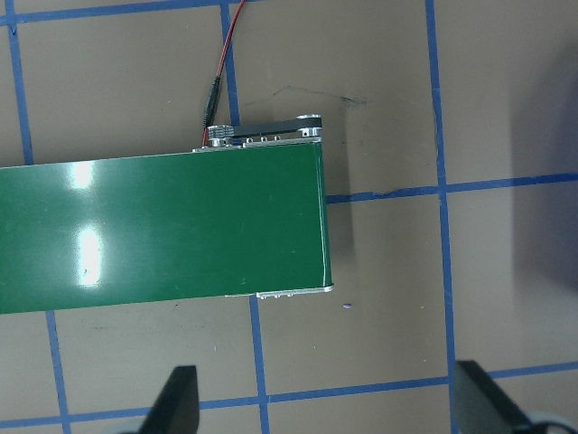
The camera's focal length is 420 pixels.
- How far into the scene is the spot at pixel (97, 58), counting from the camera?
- 47.4 centimeters.
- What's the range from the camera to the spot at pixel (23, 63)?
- 47.2 centimeters.
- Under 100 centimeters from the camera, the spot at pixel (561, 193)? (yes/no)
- Yes.
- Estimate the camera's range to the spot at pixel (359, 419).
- 52.5 centimeters.
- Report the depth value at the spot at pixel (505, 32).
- 48.8 centimeters.
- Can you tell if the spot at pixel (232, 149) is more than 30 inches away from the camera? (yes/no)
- No.
